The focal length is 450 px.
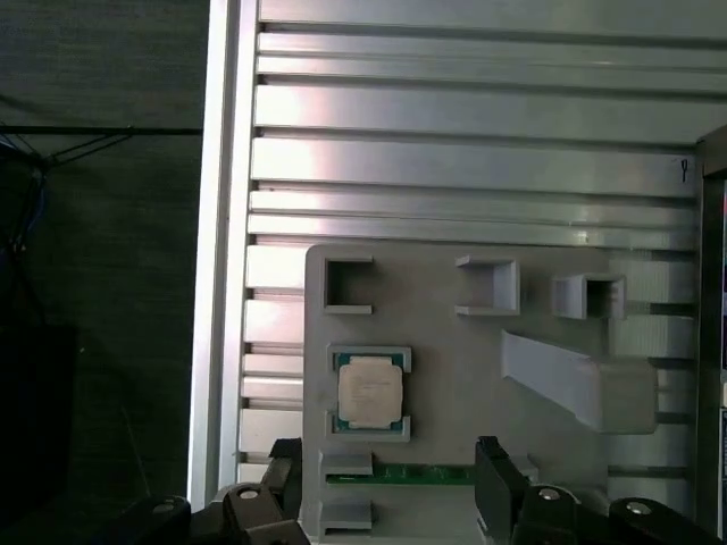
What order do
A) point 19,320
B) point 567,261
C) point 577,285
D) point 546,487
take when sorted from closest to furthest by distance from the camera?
point 546,487, point 577,285, point 567,261, point 19,320

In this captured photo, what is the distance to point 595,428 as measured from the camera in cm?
18.3

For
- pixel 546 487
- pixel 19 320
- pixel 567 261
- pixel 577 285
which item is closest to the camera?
pixel 546 487

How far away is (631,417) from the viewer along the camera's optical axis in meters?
0.182

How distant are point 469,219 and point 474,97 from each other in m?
0.092

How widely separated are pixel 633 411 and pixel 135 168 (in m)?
1.289

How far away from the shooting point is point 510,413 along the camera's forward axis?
0.321 meters

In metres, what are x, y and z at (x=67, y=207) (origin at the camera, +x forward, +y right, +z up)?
(1.195, -0.786, 0.188)

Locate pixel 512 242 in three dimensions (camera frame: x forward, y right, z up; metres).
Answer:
(0.331, 0.111, 0.026)

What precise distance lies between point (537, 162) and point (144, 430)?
1.186 m

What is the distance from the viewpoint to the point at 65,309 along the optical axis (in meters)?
1.180

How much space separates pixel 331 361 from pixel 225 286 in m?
0.099

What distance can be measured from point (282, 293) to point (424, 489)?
6.86 inches

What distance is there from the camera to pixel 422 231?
33.2 cm

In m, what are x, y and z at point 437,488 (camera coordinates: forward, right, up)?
(0.320, 0.055, -0.151)

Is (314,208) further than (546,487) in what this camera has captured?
Yes

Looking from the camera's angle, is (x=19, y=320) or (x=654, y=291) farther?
(x=19, y=320)

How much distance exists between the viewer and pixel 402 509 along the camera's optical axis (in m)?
0.319

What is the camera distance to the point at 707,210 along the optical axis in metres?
0.314

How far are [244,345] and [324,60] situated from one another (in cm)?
22.0

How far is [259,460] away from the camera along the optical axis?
0.330 meters

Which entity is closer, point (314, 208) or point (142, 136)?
point (314, 208)

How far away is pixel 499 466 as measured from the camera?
12.8 centimetres
